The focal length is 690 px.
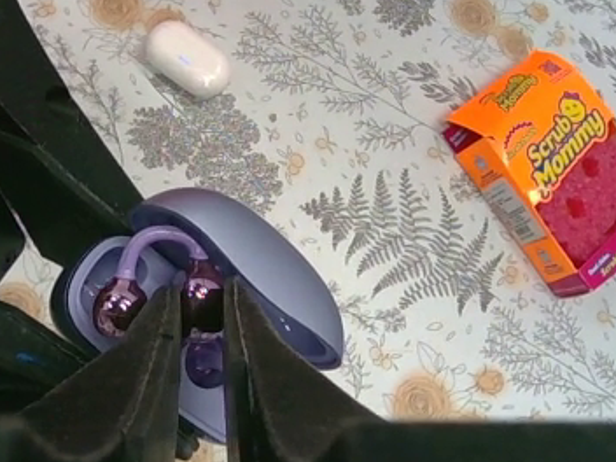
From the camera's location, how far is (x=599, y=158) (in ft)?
1.759

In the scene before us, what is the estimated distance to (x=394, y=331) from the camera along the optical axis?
51.0cm

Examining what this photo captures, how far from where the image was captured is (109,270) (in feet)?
0.508

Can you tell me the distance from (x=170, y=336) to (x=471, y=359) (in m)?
0.431

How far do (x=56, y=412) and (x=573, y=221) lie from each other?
0.492 meters

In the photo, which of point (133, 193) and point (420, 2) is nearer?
point (133, 193)

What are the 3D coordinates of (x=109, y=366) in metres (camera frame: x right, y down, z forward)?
(-0.028, 0.019, 0.095)

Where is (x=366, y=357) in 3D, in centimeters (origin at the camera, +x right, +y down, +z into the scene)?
(4.0, 9.0, 50.0)

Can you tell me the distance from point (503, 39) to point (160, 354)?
536 millimetres

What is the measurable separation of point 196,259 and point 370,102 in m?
0.406

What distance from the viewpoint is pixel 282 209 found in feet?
1.656

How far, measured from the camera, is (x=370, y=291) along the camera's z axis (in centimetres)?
51.0

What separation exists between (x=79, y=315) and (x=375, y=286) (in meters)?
0.378

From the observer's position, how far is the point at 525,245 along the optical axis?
538mm

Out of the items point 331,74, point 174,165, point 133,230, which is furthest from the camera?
point 331,74

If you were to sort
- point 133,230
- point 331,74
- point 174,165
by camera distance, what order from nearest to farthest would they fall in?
point 133,230 → point 174,165 → point 331,74

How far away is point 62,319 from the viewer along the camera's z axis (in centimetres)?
15.1

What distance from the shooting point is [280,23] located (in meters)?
0.533

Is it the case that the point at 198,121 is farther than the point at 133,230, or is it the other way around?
the point at 198,121

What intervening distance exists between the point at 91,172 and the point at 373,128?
392 mm

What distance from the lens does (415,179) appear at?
0.537 metres

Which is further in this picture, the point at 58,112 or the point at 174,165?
the point at 174,165

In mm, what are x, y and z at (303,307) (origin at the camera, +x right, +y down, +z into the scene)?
(-1, 17, 158)
